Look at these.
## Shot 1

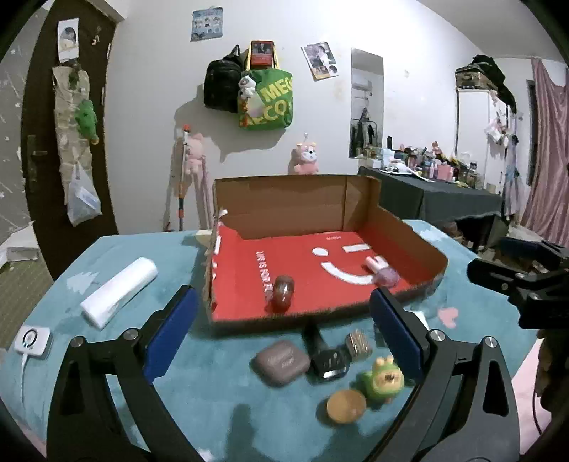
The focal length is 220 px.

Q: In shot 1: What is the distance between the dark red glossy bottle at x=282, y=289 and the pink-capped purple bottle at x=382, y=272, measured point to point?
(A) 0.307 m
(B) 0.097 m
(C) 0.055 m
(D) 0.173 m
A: D
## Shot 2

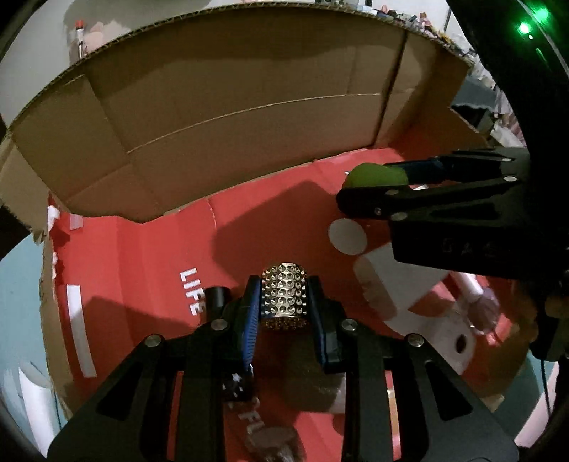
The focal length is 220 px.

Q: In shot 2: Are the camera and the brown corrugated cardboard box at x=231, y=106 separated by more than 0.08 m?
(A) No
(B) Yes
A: B
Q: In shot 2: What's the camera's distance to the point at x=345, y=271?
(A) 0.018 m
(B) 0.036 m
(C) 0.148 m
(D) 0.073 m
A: C
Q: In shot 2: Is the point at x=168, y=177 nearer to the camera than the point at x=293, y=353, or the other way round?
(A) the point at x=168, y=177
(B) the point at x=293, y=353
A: B
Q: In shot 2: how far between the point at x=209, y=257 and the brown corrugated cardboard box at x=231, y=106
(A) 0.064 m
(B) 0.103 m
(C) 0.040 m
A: B
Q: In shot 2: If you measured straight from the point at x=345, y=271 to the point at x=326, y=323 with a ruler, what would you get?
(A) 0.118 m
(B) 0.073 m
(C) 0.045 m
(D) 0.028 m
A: B
